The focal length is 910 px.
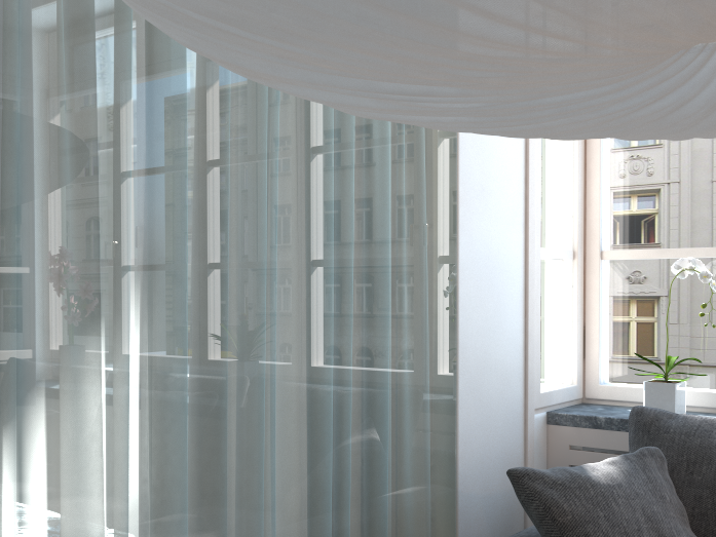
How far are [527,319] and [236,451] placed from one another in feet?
4.71

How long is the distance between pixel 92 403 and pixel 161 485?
0.81 ft

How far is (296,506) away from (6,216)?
99 cm

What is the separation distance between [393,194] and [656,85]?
1441mm

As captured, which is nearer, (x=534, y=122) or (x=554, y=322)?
(x=534, y=122)

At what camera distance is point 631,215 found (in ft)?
203

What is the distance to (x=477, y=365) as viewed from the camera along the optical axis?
2829 millimetres

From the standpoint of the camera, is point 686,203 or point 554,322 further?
point 686,203

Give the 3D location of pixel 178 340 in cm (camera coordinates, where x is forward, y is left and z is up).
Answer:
(182, 36, -15)

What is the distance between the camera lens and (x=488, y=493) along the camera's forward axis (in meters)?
2.88

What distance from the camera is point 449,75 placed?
0.89 metres

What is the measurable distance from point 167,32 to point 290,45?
0.71ft

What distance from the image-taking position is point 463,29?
2.49 ft

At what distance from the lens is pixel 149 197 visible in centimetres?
177

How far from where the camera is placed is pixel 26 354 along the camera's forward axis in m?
1.53

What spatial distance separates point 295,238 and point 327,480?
599 mm

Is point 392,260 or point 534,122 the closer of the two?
point 534,122

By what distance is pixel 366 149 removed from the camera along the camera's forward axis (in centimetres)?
237

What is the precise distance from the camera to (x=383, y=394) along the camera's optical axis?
95.0 inches

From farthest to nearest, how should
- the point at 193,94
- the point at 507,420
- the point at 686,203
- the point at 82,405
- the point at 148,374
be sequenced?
the point at 686,203 → the point at 507,420 → the point at 193,94 → the point at 148,374 → the point at 82,405

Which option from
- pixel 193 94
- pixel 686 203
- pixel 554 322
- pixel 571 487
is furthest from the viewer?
pixel 686 203

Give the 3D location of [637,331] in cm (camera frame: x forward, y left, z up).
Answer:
(6111, -1843, -418)

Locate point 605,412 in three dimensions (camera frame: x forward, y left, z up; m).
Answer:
(3.23, -0.87, -0.51)
